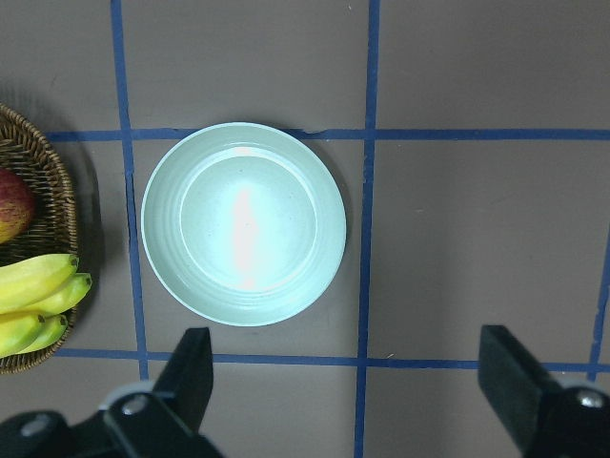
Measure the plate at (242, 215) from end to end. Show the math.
Physical size ≈ 19.5 cm
Opposite edges: (141, 224), (345, 224)
Size in pixels = 345 - 141 = 204 px
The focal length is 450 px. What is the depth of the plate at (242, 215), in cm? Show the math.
Distance from the camera = focal length × physical size / size in pixels = 450 × 19.5 / 204 = 43.0 cm
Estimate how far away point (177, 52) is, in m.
0.416
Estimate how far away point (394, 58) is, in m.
0.407
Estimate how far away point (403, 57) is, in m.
0.406
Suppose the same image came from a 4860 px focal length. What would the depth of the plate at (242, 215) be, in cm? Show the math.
Distance from the camera = focal length × physical size / size in pixels = 4860 × 19.5 / 204 = 464.6 cm
